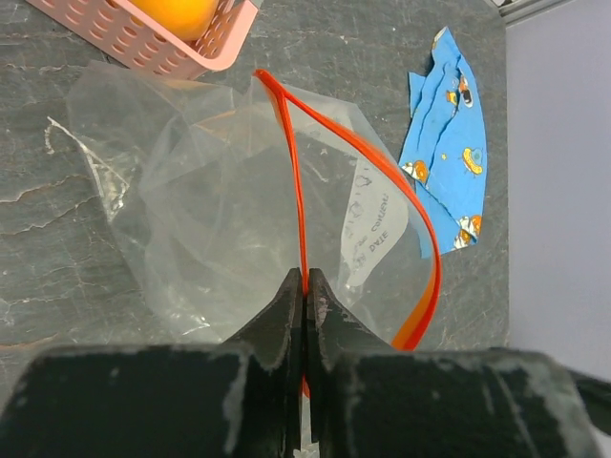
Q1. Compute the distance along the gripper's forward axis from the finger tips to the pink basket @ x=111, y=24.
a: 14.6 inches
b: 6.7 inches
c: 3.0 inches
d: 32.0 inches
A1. b: 6.7 inches

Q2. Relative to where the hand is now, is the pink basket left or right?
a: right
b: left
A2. b: left

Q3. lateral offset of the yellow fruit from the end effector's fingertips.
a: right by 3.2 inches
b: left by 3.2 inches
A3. b: left by 3.2 inches

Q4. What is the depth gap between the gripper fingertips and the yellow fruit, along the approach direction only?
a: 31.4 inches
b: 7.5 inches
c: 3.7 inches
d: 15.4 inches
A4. b: 7.5 inches

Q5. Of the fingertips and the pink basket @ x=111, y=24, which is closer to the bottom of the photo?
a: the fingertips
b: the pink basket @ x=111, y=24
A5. a: the fingertips

